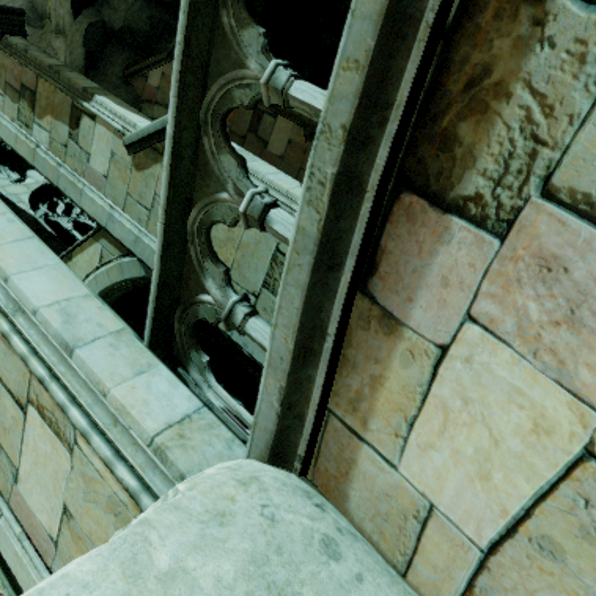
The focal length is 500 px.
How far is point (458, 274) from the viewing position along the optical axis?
2.15 m

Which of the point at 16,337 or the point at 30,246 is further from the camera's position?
the point at 30,246

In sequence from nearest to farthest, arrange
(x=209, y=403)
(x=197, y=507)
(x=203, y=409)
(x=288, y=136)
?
1. (x=197, y=507)
2. (x=203, y=409)
3. (x=209, y=403)
4. (x=288, y=136)

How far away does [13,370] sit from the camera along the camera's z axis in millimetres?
3587

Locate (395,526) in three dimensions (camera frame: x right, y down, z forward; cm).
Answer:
(45, 111, 270)

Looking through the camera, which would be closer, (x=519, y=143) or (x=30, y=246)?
(x=519, y=143)

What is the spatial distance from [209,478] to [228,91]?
207 centimetres

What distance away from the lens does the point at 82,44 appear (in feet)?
51.6

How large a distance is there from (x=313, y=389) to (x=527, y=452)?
92 cm

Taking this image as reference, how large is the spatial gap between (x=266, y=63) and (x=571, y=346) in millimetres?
1920

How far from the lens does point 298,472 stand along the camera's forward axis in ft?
9.17

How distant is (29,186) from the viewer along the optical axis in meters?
15.2

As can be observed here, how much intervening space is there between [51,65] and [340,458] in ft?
32.9

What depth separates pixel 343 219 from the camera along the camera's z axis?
2225mm

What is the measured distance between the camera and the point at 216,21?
2.68 meters

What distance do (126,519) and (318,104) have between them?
2685 millimetres

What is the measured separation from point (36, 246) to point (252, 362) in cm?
1013

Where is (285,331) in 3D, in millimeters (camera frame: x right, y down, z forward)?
(-75, 150, 2483)

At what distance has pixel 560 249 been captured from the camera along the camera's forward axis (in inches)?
76.0

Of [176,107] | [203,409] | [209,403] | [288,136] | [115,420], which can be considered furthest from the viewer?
[288,136]

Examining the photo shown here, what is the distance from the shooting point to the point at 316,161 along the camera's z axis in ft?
6.98

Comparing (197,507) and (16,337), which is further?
(16,337)

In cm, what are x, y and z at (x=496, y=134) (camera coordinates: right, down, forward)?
(72, -61, 192)
